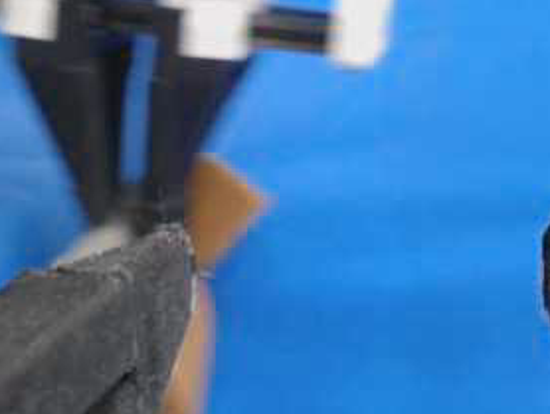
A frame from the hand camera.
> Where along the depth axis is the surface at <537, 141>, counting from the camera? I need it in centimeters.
45.3cm
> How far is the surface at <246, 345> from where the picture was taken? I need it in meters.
0.408m
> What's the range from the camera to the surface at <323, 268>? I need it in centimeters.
42.5cm
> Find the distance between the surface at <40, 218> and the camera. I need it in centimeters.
45.0cm
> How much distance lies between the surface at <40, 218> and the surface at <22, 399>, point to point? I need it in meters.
0.342m
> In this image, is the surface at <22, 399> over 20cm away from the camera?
no
